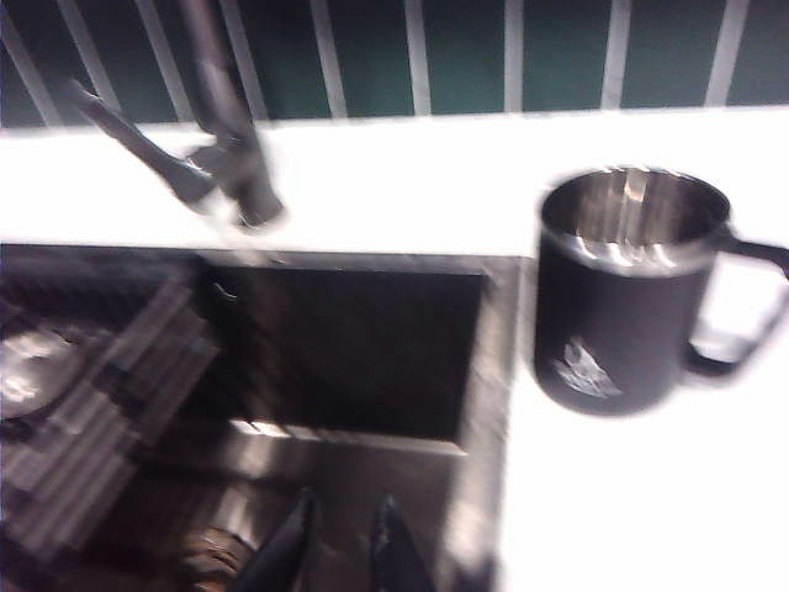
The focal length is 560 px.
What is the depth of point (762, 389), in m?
0.296
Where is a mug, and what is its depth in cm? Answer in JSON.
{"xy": [626, 289], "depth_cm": 23.3}
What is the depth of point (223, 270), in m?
0.449
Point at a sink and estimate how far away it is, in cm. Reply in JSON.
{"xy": [356, 345], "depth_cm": 46.8}
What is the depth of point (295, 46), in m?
0.478
